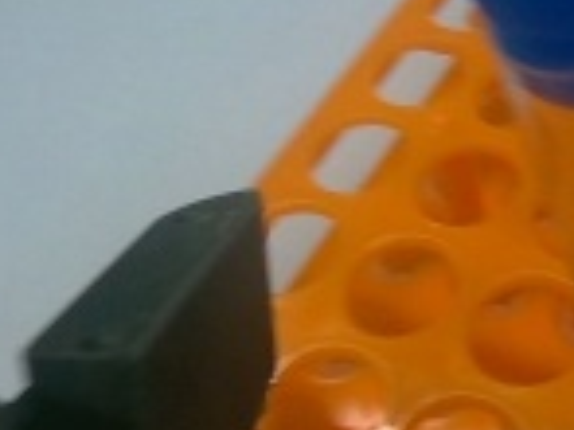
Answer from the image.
- How much further from the lens than the surface at (536, 197) is the surface at (357, 170)?
- 1.0 inches
- What's the distance from my viewpoint to the surface at (80, 185)?
- 10.3 inches
- The surface at (513, 357) — depth?
- 4.7 inches
- what is distance of the surface at (540, 213) to the camera
- 5.3 inches
- What's the depth to the surface at (134, 275)?
- 3.3 inches
- Find the distance between the surface at (544, 123) and the camera.
- 2.5 inches
